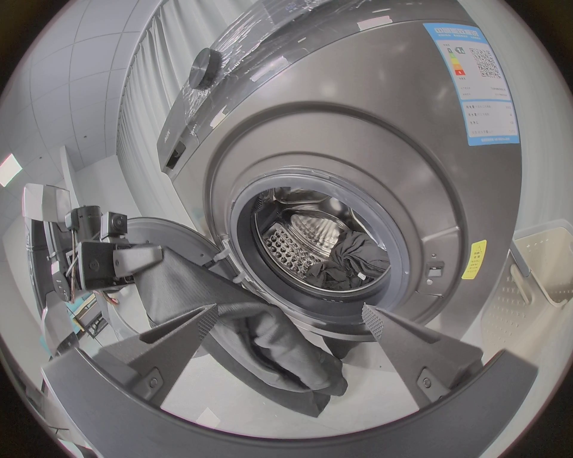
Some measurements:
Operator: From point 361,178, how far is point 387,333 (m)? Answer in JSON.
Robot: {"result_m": 0.134}
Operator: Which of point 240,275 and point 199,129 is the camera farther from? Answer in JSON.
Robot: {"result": "point 240,275"}
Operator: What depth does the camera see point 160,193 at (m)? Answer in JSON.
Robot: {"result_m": 1.596}
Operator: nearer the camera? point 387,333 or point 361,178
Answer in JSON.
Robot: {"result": "point 387,333"}
